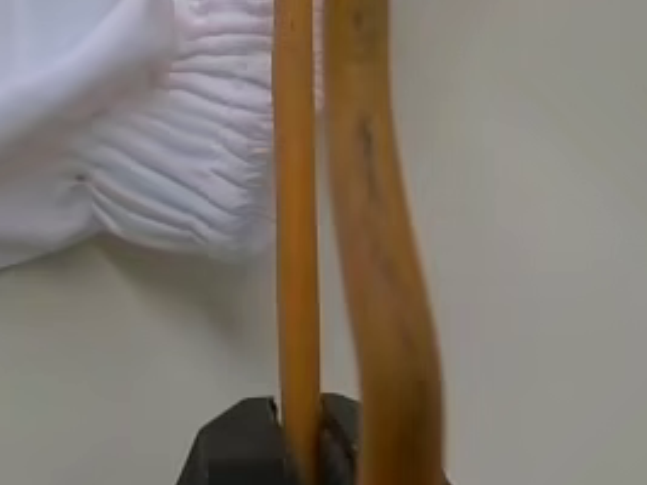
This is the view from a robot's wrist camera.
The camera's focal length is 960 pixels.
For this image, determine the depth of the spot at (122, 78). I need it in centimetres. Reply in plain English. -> Relative to the camera, the spot at (122, 78) sits at a depth of 13.7 centimetres.
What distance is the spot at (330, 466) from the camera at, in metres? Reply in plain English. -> The spot at (330, 466) appears at a camera distance of 0.075 metres.
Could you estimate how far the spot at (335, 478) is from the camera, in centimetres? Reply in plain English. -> The distance between the lens and the spot at (335, 478) is 7.4 centimetres.
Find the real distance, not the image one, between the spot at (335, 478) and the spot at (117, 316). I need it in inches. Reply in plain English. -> The segment joining the spot at (335, 478) and the spot at (117, 316) has a length of 3.2 inches.
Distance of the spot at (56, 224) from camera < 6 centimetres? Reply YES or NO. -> NO
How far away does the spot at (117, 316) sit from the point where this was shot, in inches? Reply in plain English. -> The range from the camera to the spot at (117, 316) is 5.8 inches.
